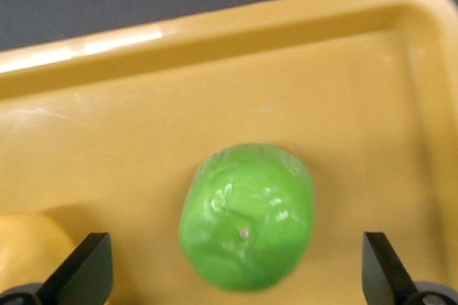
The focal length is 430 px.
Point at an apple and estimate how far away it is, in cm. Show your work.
Location: (247, 216)
Edges: (186, 196), (309, 237)
Size in pixels = √((309 - 186)² + (237 - 196)²) = 130 px
Actual size ≈ 6.0 cm
Depth = focal length · actual size / size in pixels = 430 · 6.0 / 130 = 19.8 cm
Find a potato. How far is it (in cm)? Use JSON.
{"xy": [10, 254], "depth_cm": 20.7}
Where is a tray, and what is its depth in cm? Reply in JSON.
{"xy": [232, 85], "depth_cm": 25.9}
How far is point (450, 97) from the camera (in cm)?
23.1
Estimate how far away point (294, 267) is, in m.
0.20
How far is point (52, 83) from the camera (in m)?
0.25
